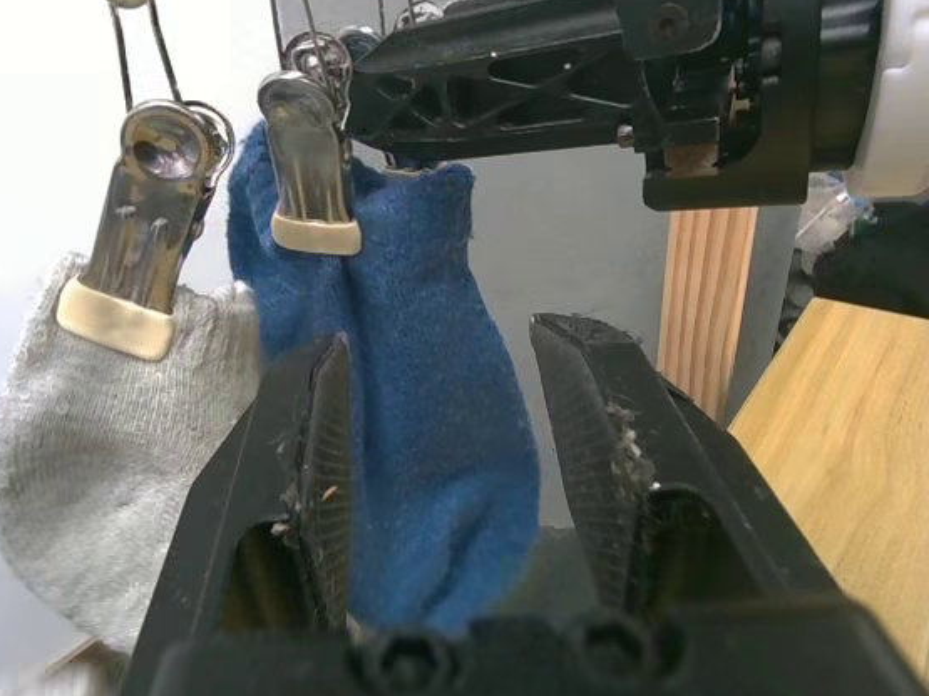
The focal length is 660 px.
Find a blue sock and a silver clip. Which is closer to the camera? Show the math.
Blue sock: at (444, 377), depth ≈ 15.3 cm
Silver clip: at (302, 97), depth ≈ 12.5 cm
Comparison: 12.5 < 15.3
Closer: silver clip
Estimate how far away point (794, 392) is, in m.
0.356
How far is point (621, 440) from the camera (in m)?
0.072
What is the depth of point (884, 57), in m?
0.097
